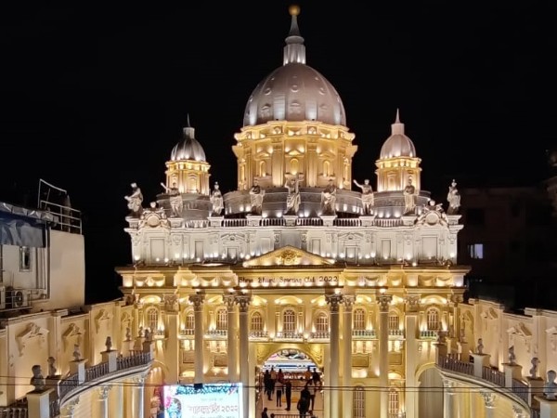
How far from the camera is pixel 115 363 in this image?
35.2 meters

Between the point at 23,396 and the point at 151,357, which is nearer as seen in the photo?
the point at 23,396

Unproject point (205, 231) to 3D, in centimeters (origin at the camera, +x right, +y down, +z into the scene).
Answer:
(-569, 178, 4831)

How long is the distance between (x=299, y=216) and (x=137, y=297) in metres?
14.0

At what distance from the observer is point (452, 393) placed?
1451 inches

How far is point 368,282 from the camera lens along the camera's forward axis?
1827 inches

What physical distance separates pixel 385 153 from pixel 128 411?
96.3ft

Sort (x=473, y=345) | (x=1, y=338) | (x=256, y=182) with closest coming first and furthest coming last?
(x=1, y=338) → (x=473, y=345) → (x=256, y=182)

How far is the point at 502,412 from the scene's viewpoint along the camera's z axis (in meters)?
35.0

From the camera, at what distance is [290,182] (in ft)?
165

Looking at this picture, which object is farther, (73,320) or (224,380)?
(224,380)

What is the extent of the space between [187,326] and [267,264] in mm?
8752

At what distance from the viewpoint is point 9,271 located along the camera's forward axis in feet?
107

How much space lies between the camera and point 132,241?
1939 inches

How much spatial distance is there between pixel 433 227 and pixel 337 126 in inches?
505

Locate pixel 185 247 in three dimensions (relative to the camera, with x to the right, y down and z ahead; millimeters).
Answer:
(-7338, 3030, 48625)

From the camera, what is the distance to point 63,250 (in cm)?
3956

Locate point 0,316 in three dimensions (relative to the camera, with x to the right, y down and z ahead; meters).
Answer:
(-13.14, 5.07, 29.22)

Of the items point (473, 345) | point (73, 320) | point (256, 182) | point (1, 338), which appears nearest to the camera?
point (1, 338)

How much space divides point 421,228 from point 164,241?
20.0 meters

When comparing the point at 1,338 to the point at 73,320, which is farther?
the point at 73,320

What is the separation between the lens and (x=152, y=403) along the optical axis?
152 ft

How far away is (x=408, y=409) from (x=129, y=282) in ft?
75.6
